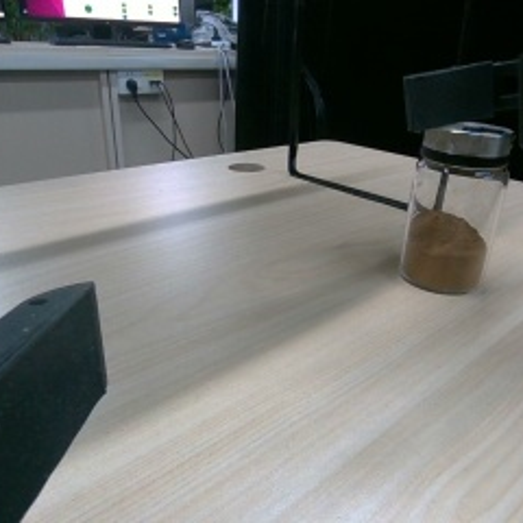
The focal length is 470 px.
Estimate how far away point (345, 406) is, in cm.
21.7
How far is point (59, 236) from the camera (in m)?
0.388
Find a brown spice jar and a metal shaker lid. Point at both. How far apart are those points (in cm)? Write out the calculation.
Brown spice jar: pixel (445, 247), depth: about 31.1 cm
Metal shaker lid: pixel (471, 140), depth: about 28.0 cm
Gap in the image plane: about 6.3 cm
Depth gap = 31.1 - 28.0 = 3.1 cm
Total distance = sqrt(gap in the image plane^2 + depth gap^2) = sqrt(6.3^2 + 3.1^2) = 7.0 cm
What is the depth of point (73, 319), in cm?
7.1
